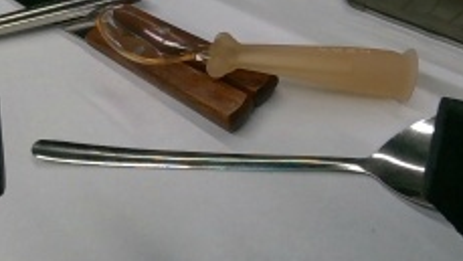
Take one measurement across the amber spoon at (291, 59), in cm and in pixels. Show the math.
Actual span ~ 13.2 cm
Opposite edges: (99, 31), (415, 78)
Apparent span = sqrt((415 - 99)**2 + (78 - 31)**2) = 319 px
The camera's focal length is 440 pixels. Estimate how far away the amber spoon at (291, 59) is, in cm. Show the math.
Depth = focal length * actual span / apparent span = 440 * 13.2 / 319 = 18.2 cm
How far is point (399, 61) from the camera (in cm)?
16.4
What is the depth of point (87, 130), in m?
0.19
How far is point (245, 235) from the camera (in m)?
0.15
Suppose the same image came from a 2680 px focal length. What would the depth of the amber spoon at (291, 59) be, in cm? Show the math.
Depth = focal length * actual span / apparent span = 2680 * 13.2 / 319 = 110.9 cm
